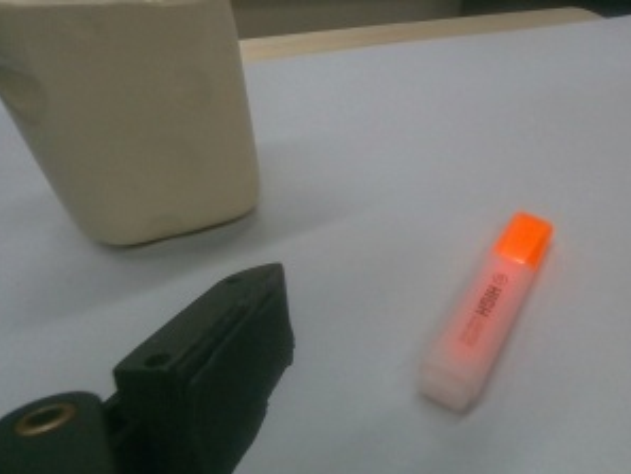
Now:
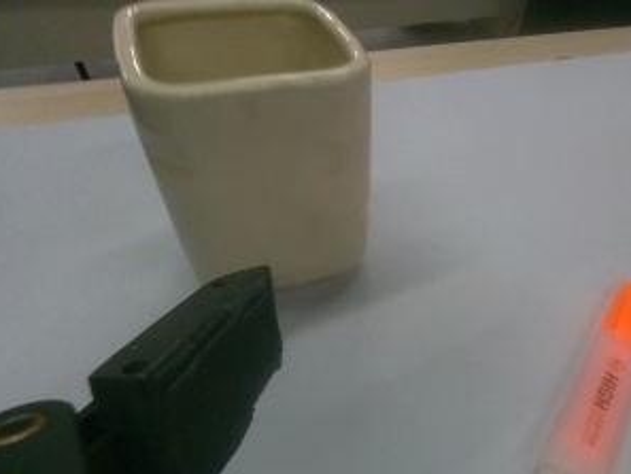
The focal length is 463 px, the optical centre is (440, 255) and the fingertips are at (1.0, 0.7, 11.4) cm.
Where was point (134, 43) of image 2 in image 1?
out of view
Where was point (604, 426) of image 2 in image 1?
[484, 329]
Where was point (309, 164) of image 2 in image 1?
[174, 94]
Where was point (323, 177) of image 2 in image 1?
[193, 110]
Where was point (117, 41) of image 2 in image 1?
out of view
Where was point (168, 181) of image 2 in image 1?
[22, 112]
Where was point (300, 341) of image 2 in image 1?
[192, 280]
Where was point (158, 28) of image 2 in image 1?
out of view
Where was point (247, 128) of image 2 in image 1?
[97, 49]
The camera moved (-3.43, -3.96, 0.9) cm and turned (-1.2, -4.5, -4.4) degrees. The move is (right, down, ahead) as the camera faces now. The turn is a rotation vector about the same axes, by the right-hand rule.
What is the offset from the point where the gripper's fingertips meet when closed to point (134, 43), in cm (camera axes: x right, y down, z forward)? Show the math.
Same point in image 1: out of view, so can't triangulate
Depth by eye ≈ 15.5 cm
Right of the camera = (x − centre x) × depth ÷ focal length = (134 − 440) × 15.5 ÷ 463 = -10.2 cm
Down from the camera = (y − centre y) × depth ÷ focal length = (43 − 255) × 15.5 ÷ 463 = -7.1 cm
Offset = (right, down, depth) − fingertips = (-10.2, -7.1, 15.5) − (1.0, 0.7, 11.4) = (-11.2, -7.8, 4.1) cm
Would the fingertips close on that exact spot? no
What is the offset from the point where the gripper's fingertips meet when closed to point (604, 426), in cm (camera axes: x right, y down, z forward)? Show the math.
Same point in image 1: (484, 329)
Lens distortion: small
Without the rotation = (484, 329) rotated by (1.2, 4.5, 4.4) degrees = (515, 324)
Shift in y = 324 − 426 = -102 px
Pixels from centre = 324 − 255 = 69 px
Depth = (focal length × move down − pixels from centre × move ahead) ÷ shift = (463 × (-3.96) − 69 × 0.9) ÷ (-102) = (-1833.48 − 62.1) ÷ (-102) = -1895.58 ÷ (-102) = 18.6 cm
Right of the camera = (x − centre x) × depth ÷ focal length = (604 − 440) × 18.6 ÷ 463 = 6.6 cm
Down from the camera = (y − centre y) × depth ÷ focal length = (426 − 255) × 18.6 ÷ 463 = 6.9 cm
Offset = (right, down, depth) − fingertips = (6.6, 6.9, 18.6) − (1.0, 0.7, 11.4) = (5.6, 6.2, 7.2) cm
Would the fingertips close on that exact spot? no
